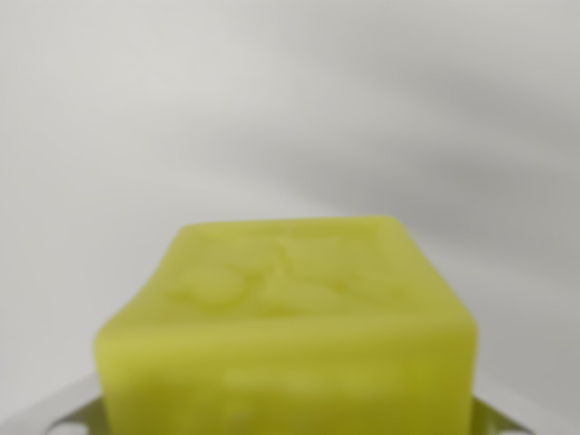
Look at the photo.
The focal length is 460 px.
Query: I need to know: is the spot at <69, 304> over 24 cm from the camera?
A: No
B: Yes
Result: B: Yes
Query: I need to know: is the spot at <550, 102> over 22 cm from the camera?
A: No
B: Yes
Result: B: Yes
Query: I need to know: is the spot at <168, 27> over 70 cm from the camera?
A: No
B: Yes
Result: A: No
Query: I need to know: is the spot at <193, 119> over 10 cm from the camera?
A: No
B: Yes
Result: B: Yes
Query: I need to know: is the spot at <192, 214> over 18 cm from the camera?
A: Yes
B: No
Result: A: Yes
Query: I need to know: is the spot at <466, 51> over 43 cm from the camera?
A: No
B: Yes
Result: A: No
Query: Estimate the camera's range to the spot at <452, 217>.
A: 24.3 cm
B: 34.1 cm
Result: B: 34.1 cm
